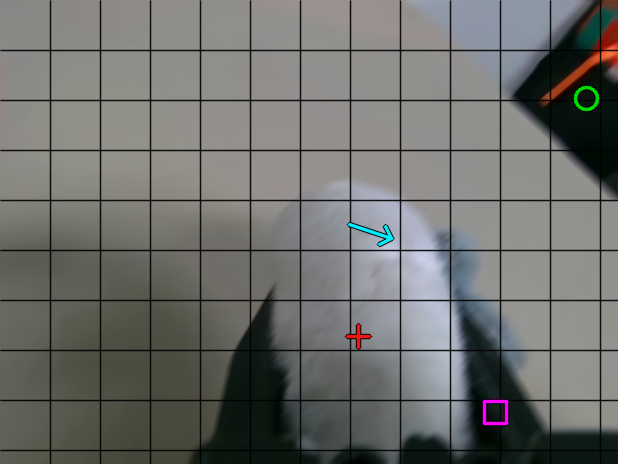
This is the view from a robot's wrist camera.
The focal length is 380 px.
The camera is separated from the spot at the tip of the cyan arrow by 7cm.
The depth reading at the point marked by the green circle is 92cm.
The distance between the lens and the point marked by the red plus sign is 6cm.
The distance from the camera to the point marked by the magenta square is 6cm.
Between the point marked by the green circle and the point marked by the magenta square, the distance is 114cm.
